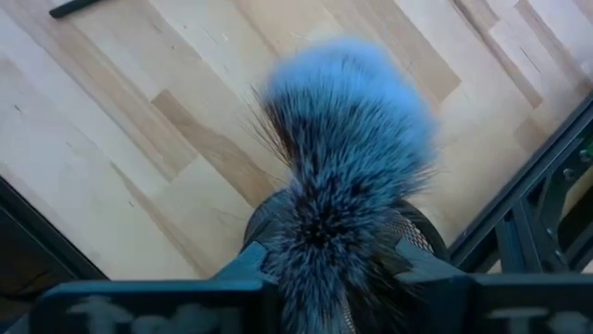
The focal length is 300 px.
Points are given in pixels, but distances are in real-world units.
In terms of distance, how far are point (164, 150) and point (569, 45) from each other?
320 mm

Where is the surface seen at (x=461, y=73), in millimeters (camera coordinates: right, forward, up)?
(126, 227, 69)

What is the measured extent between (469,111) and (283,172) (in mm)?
148

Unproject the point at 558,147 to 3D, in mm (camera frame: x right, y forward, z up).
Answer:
(197, 223, 12)

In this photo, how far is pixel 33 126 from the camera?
0.188m

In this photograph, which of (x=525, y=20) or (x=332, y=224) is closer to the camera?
(x=332, y=224)

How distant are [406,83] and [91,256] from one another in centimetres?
24.4

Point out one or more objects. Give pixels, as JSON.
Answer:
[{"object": "mesh cup", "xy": [407, 227]}]

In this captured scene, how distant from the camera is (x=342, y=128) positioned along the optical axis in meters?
0.083

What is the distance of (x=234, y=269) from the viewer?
6.1 centimetres

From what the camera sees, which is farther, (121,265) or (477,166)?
(477,166)

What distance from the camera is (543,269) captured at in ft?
0.540

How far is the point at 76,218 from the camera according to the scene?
0.191 m

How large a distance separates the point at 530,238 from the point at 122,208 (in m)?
0.256

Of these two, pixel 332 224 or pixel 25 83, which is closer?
pixel 332 224

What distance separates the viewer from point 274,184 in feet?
0.681

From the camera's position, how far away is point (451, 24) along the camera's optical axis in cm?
22.6

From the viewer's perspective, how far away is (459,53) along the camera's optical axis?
22.7 centimetres
